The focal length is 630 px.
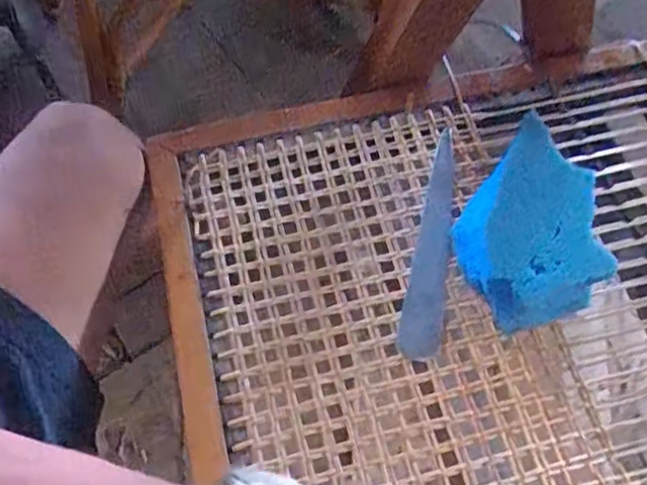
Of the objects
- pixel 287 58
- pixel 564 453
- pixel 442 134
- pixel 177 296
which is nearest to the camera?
pixel 564 453

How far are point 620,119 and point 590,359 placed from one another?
0.20 meters

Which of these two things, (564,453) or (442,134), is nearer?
(564,453)

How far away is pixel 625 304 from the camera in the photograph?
1.417 feet

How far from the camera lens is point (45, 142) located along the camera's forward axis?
1.388 feet

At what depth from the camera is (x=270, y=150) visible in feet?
1.60

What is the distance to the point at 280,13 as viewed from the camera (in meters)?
1.03

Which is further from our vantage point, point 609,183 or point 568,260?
point 609,183

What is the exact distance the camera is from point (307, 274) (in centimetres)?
44.4

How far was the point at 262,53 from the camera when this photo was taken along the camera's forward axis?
112.7cm

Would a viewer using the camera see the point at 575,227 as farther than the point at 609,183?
No

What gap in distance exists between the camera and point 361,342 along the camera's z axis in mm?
422

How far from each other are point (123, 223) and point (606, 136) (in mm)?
376

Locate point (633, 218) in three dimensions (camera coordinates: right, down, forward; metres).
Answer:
(0.229, -0.018, 0.466)

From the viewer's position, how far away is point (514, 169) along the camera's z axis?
419 millimetres

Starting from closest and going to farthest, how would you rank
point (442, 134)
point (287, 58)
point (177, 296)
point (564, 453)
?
1. point (564, 453)
2. point (177, 296)
3. point (442, 134)
4. point (287, 58)

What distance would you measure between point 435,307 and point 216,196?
0.18 metres

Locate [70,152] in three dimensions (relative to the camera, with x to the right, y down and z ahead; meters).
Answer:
(-0.173, -0.062, 0.431)

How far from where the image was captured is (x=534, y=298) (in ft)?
1.29

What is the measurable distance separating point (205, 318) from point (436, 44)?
0.27 metres

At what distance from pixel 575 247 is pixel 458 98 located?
166 millimetres

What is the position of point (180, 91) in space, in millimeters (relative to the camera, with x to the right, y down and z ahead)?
(-263, -277, 1159)

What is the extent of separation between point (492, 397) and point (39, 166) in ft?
1.09
